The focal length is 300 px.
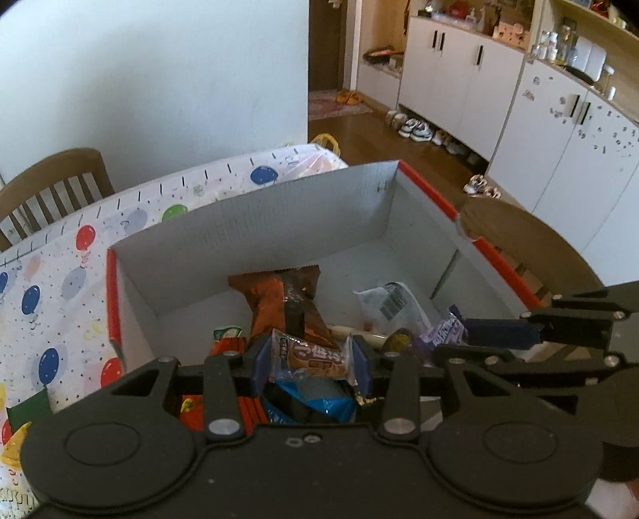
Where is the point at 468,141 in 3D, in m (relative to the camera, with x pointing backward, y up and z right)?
(-1.629, 0.854, 1.014)

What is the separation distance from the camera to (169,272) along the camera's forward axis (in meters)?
0.239

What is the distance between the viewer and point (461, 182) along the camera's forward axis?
5.599 feet

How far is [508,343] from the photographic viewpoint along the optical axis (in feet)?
0.525

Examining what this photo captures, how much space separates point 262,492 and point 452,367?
0.071 m

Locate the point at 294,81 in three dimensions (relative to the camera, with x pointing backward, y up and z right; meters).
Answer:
(-0.959, 0.720, -0.075)

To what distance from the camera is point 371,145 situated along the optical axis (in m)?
1.938

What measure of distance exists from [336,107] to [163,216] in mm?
2399

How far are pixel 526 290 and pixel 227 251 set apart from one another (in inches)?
9.68

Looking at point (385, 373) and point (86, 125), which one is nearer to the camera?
point (385, 373)

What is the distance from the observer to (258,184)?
39.8cm

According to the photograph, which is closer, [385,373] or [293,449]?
[293,449]

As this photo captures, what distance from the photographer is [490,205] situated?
372 millimetres

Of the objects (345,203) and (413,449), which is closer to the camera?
(413,449)

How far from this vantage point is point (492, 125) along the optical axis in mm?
1396

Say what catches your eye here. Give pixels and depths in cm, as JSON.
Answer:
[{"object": "small brown wrapped candy bar", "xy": [316, 358], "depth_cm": 14.3}, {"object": "open cardboard box", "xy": [248, 224], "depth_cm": 24.7}, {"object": "blue packet", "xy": [316, 407], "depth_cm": 18.7}, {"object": "balloon-print tablecloth", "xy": [60, 288], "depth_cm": 28.5}]

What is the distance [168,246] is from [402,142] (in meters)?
2.145

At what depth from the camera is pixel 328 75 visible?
237.0 centimetres
